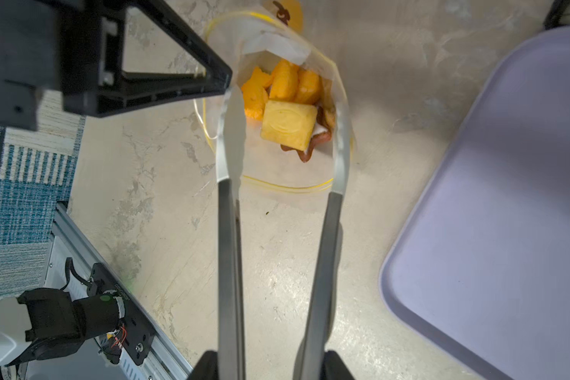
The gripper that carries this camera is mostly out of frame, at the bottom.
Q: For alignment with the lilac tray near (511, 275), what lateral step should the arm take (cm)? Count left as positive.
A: -17.9
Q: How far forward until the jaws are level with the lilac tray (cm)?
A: 9.6
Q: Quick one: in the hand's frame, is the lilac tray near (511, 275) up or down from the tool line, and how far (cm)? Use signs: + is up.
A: -3.3
